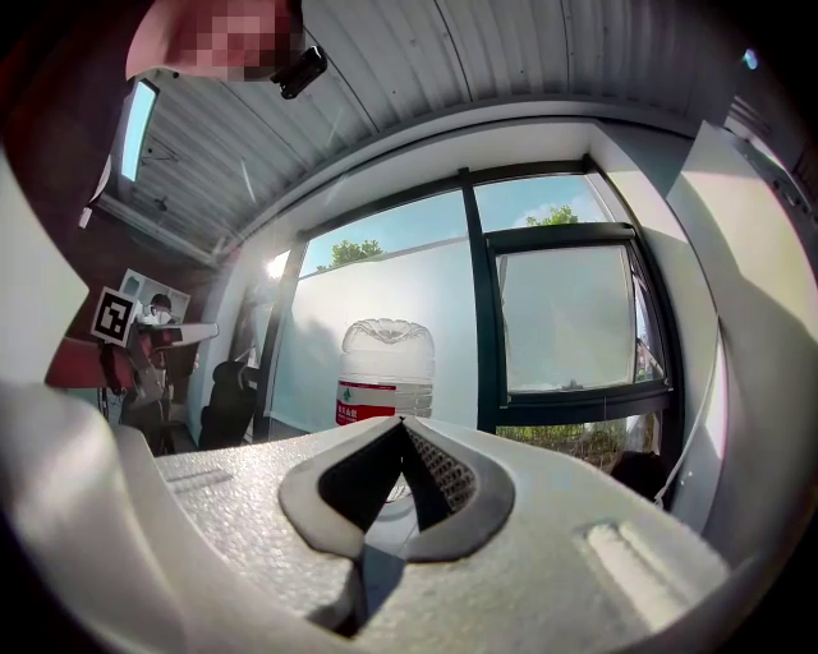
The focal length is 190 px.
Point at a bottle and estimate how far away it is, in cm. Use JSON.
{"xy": [382, 372], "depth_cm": 38.3}
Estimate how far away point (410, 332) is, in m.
0.438
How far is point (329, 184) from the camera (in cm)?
132.2
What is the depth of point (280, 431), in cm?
125.0
